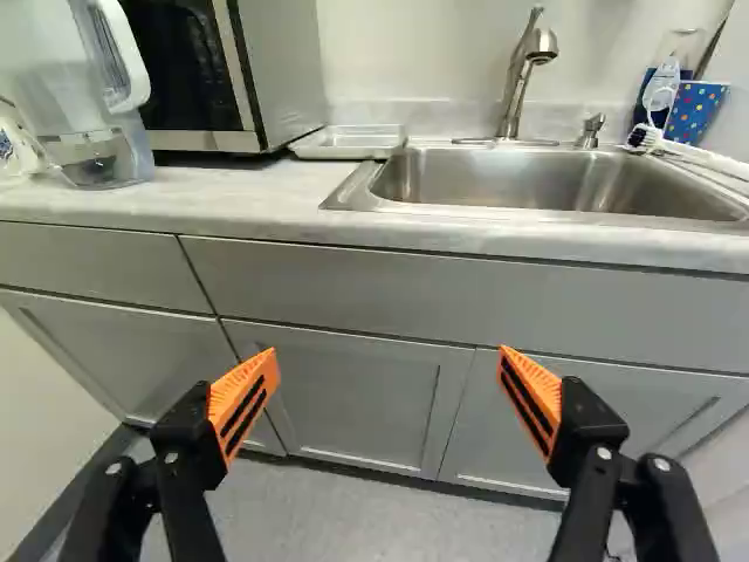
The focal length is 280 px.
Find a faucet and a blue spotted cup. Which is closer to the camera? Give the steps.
Faucet: pixel (536, 47), depth ≈ 44.6 cm
Blue spotted cup: pixel (698, 102), depth ≈ 53.8 cm
Depths: 44.6 < 53.8
Closer: faucet
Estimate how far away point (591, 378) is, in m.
0.410
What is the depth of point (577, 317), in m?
0.361
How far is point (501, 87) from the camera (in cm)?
73.1
